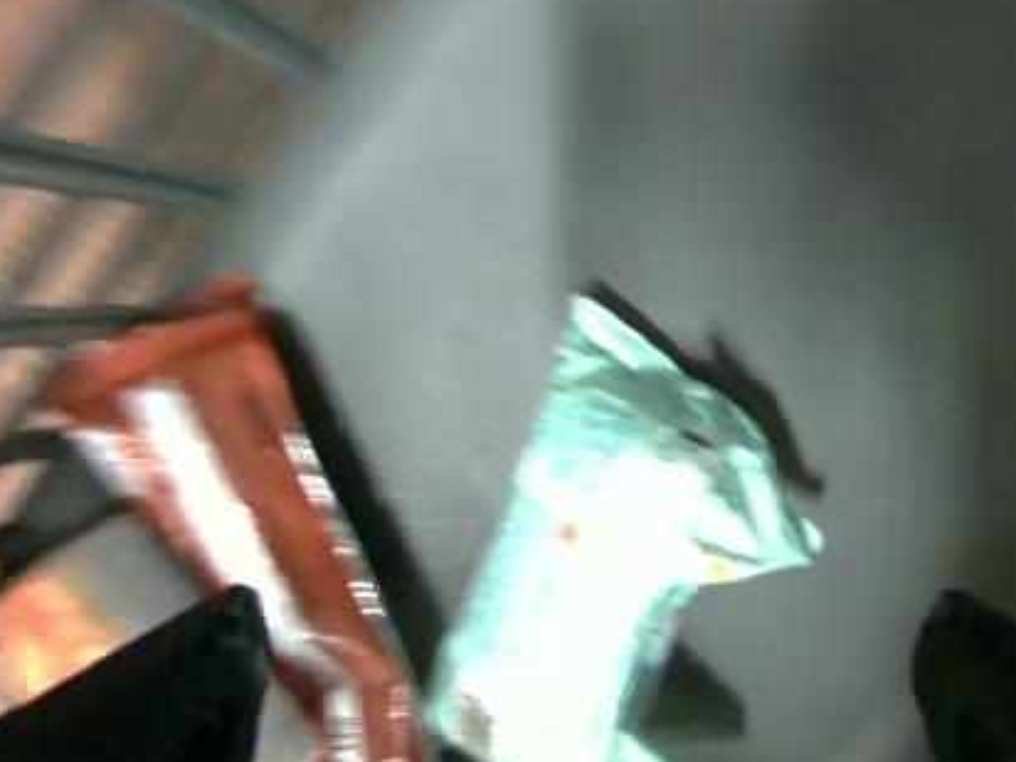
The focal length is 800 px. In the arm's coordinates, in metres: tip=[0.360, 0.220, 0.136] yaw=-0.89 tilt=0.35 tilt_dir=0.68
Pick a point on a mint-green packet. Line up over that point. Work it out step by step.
Mint-green packet: at (617, 561)
Where the gripper would land: (580, 441)
Error right in the image ≈ 0.008 m
Error up in the image ≈ -0.017 m
Image right, in the arm's axes = (cos(yaw), sin(yaw)) = (cos(-0.89), sin(-0.89)) = (0.629, -0.777)
Image up, in the arm's axes = (-sin(yaw), cos(yaw)) = (0.777, 0.629)
Move = error right × image right + error up × image up = 0.008 × (0.629, -0.777) + (-0.017) × (0.777, 0.629) = (-0.008, -0.017) m
New position = tip + move = (0.360, 0.220) + (-0.008, -0.017) = (0.352, 0.203) m
Distance to move = √((-0.008)² + (-0.017)²) = 0.019 m
Lined up already (within 0.02 m)? 0.019 < 0.02, so yes
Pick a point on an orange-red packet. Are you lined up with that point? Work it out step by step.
Orange-red packet: at (247, 521)
Where the gripper would land: (580, 441)
Error right in the image ≈ -0.077 m
Error up in the image ≈ -0.015 m
Image right, in the arm's axes = (cos(yaw), sin(yaw)) = (cos(-0.89), sin(-0.89)) = (0.629, -0.777)
Image up, in the arm's axes = (-sin(yaw), cos(yaw)) = (0.777, 0.629)
Move = error right × image right + error up × image up = -0.077 × (0.629, -0.777) + (-0.015) × (0.777, 0.629) = (-0.060, 0.050) m
New position = tip + move = (0.360, 0.220) + (-0.060, 0.050) = (0.300, 0.270) m
Distance to move = √((-0.060)² + 0.050²) = 0.078 m
Lined up (within 0.02 m)? 0.078 ≥ 0.02, so no
